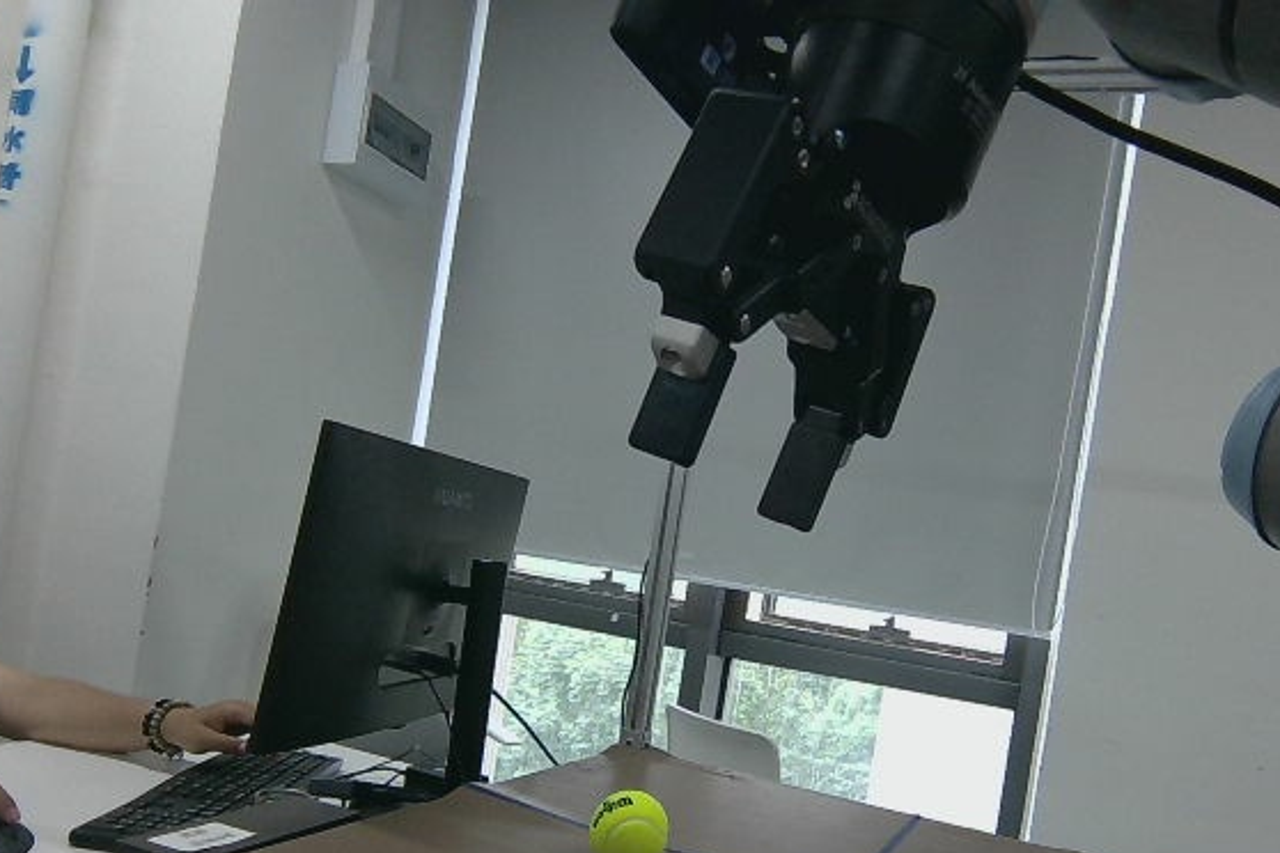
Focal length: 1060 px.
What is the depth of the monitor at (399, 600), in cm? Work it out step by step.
Actual size ~ 31.3 cm
Edge pixels: (369, 733), (434, 451)
Apparent size = sqrt((434 - 369)**2 + (733 - 451)**2) = 289 px
Depth = focal length * actual size / apparent size = 1060 * 31.3 / 289 = 114.8 cm
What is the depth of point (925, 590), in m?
2.47
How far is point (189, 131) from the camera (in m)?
2.07
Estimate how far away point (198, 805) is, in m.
1.16
